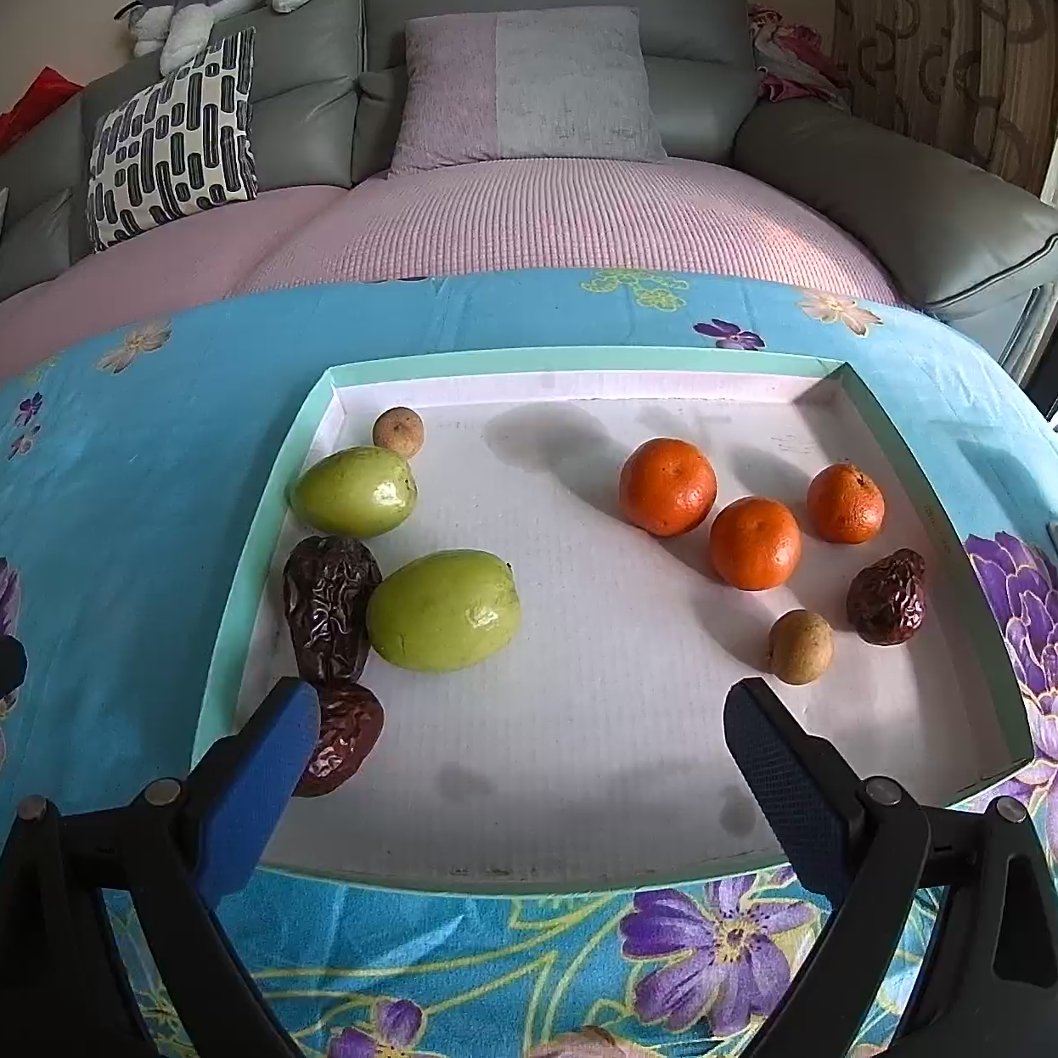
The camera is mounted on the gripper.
After releasing the smaller orange at (843, 496), which way in the camera image should the wrist move to get to the green fruit at (442, 611), left or right?
=> left
To set a cup at the far left of the pair in the image, next to which object should it go, the smaller orange at (843, 496) or the green fruit at (442, 611)?
=> the green fruit
